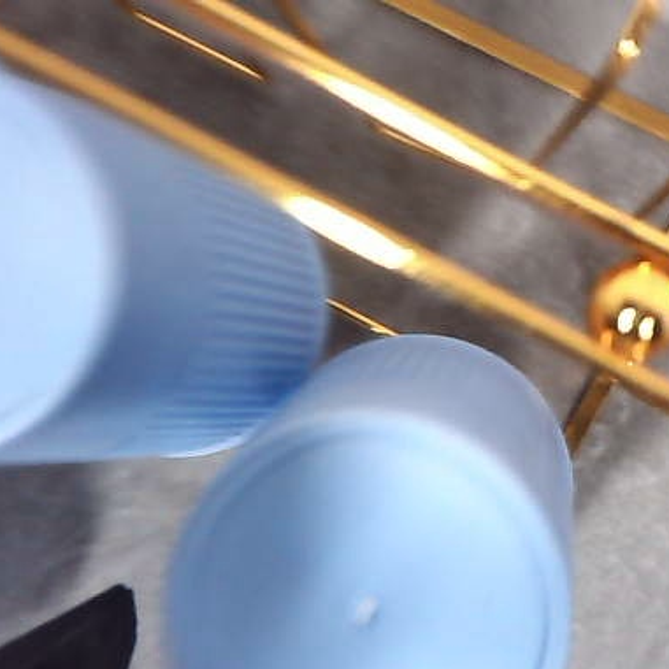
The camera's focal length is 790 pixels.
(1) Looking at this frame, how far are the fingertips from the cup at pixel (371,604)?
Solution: 1.7 cm
